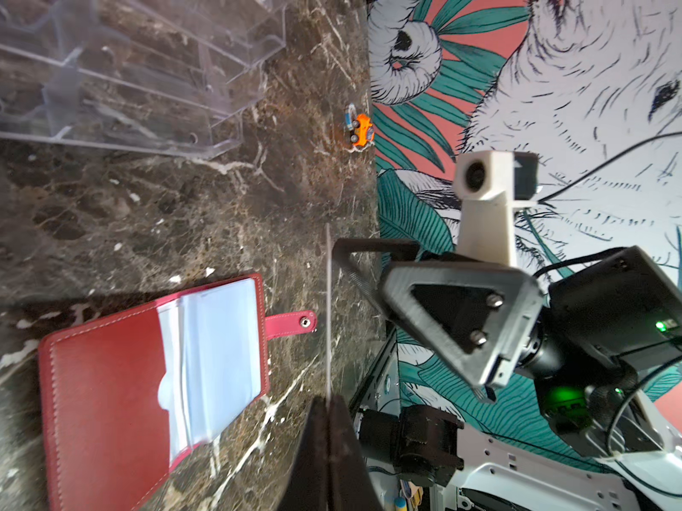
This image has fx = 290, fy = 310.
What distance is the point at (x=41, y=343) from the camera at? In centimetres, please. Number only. 11.5
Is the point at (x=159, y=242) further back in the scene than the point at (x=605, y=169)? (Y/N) N.
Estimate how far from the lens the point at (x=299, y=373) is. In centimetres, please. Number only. 33.2
